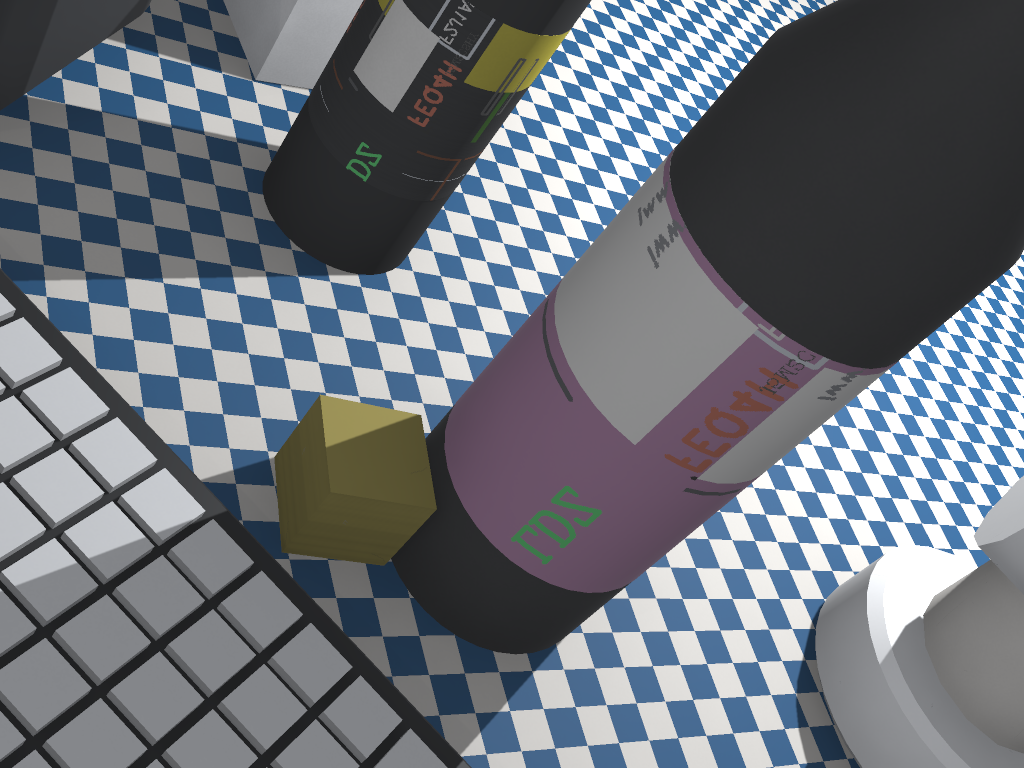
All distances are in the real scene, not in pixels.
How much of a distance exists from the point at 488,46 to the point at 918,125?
0.531 ft

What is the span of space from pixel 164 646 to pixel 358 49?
0.20m

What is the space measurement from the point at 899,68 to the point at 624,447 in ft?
0.37

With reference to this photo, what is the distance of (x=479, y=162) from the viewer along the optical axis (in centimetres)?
53.3

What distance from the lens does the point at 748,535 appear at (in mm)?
479

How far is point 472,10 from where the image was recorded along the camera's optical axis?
1.211ft

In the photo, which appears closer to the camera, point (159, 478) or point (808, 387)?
point (808, 387)

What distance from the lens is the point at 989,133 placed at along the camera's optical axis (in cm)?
25.1

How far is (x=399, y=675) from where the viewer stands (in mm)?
355

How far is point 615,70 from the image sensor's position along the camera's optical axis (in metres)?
0.65

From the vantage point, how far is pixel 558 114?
593 mm

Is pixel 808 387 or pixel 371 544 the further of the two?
pixel 371 544

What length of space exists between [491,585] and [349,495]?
0.163 ft

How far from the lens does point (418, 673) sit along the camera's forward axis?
35.9 cm

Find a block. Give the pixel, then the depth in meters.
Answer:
[353,482], 0.344 meters

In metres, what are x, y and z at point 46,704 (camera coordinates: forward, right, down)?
(0.279, -0.104, 0.072)

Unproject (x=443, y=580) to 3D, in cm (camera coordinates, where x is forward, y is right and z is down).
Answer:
(36.5, -2.0, 5.7)

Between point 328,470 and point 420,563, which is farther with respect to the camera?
point 420,563
